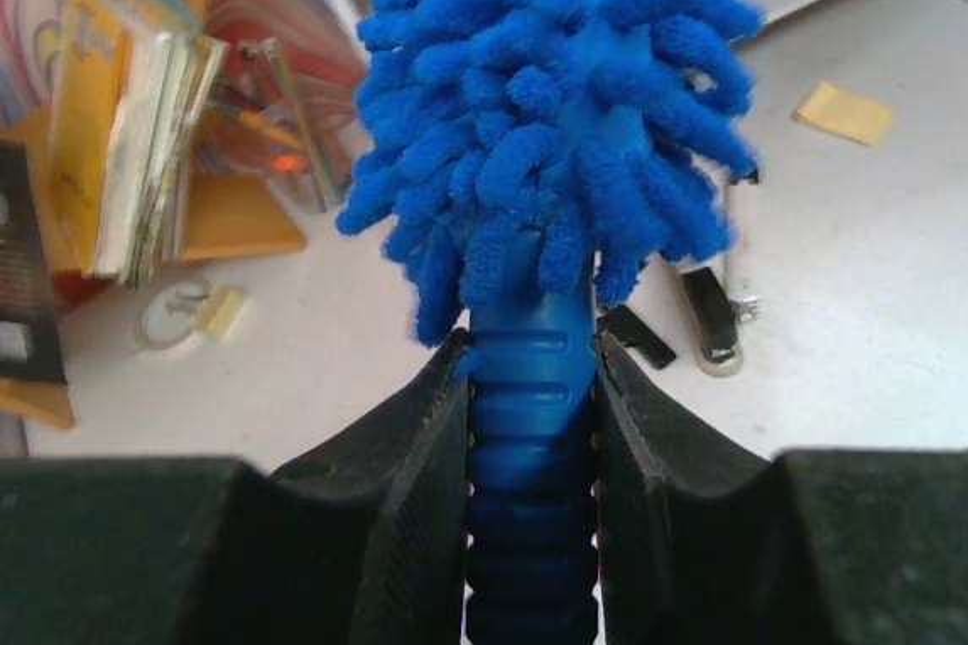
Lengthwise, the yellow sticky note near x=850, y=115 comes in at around 3.1 inches.
